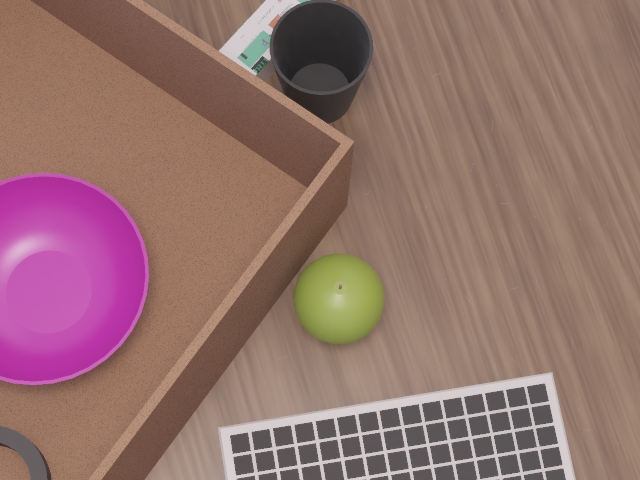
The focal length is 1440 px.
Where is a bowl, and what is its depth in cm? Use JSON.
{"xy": [65, 277], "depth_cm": 130.3}
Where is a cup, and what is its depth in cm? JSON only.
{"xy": [321, 56], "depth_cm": 135.9}
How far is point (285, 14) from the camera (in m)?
1.27
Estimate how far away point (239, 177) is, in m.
1.34
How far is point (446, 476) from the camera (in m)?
1.25
